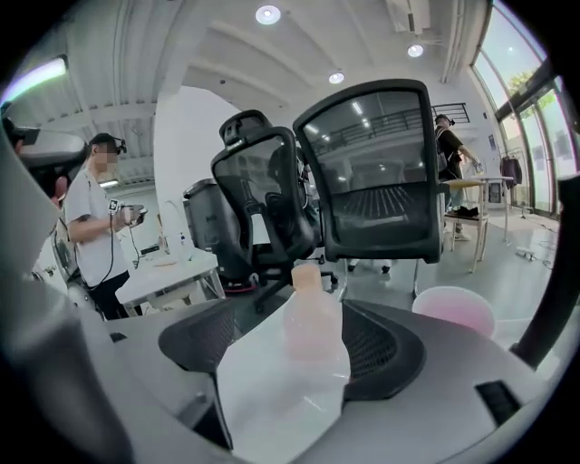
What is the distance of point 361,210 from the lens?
0.488 metres

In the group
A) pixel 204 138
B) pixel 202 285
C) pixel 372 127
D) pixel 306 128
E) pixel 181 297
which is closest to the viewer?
pixel 372 127

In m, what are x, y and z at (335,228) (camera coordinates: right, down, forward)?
(0.201, -0.014, 0.560)

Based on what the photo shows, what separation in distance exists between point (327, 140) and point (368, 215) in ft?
1.030

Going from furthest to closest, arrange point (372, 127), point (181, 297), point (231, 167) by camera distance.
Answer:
point (231, 167)
point (181, 297)
point (372, 127)

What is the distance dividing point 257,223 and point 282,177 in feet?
0.839

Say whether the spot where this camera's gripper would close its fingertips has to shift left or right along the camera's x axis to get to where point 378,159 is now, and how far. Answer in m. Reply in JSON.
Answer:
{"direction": "right", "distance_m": 0.308}

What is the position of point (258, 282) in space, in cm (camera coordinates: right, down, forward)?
(-26.9, 45.8, 119.1)

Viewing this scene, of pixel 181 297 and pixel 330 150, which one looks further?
pixel 181 297

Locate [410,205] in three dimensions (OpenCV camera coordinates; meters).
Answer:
(0.429, -0.095, 0.384)

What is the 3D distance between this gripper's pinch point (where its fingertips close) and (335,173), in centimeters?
50.9

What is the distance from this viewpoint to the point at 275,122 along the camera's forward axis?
16.019ft

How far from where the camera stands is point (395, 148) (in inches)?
13.03

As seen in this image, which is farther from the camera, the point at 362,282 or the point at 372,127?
the point at 362,282

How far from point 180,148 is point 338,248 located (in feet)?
6.745

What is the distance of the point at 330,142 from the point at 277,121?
20.383 ft

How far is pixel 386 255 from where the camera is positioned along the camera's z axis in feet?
1.372

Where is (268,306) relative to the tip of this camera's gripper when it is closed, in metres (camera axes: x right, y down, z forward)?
(-0.130, 0.472, 0.780)

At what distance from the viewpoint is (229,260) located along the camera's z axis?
43.29 inches

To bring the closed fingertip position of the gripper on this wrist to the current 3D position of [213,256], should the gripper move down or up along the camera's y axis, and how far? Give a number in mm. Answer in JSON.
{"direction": "down", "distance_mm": 62}

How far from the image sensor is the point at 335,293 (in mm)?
876

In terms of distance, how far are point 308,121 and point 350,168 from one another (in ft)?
0.730

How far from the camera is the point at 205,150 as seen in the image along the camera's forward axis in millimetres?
1678

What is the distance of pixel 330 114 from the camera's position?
35.5 centimetres

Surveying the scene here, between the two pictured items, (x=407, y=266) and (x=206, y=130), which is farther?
(x=206, y=130)

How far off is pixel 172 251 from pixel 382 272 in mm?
1903

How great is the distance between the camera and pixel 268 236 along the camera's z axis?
67.3 centimetres
